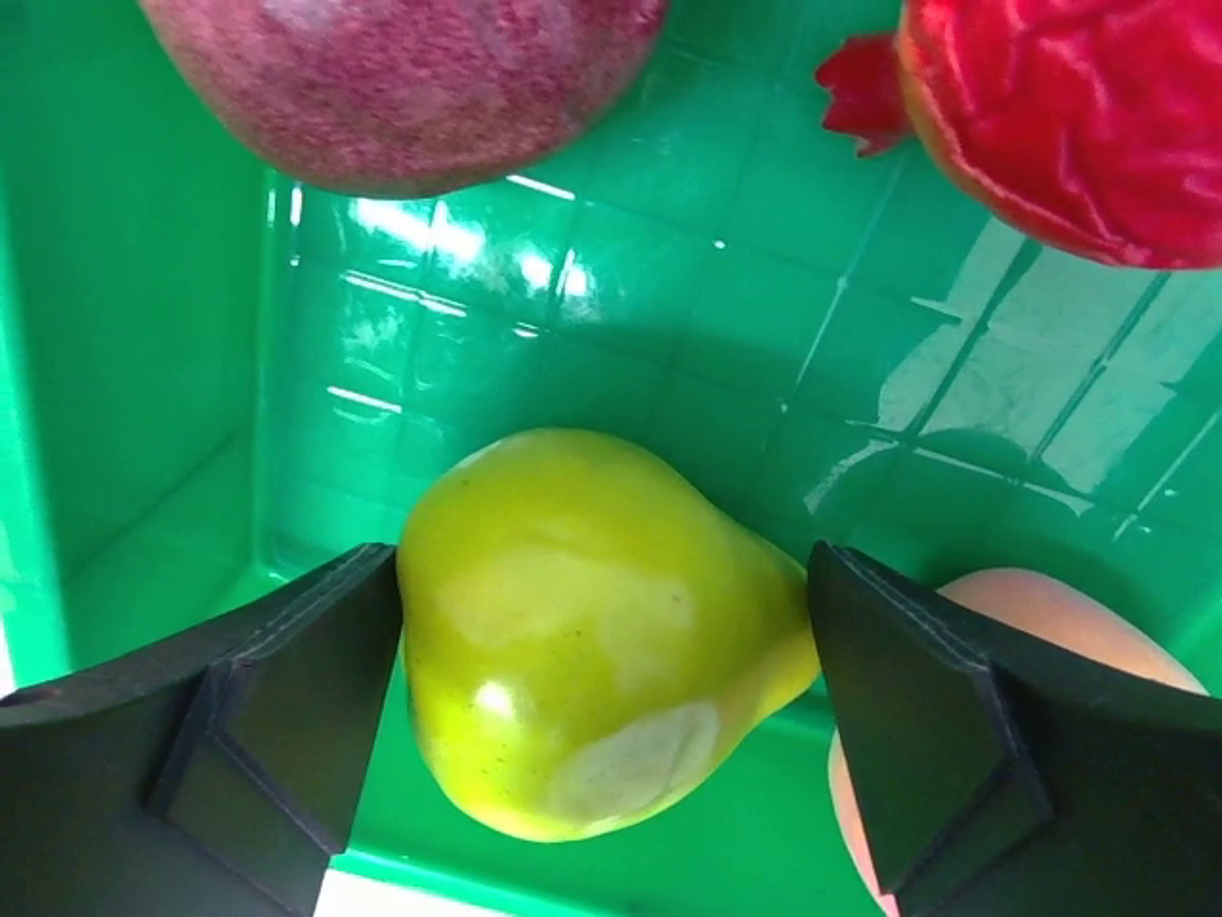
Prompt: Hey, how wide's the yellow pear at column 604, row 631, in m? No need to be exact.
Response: About 0.06 m

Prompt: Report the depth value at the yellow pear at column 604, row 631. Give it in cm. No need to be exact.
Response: About 11 cm

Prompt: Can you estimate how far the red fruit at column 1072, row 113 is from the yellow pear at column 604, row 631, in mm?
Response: About 85 mm

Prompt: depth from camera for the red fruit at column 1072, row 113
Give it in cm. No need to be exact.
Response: About 7 cm

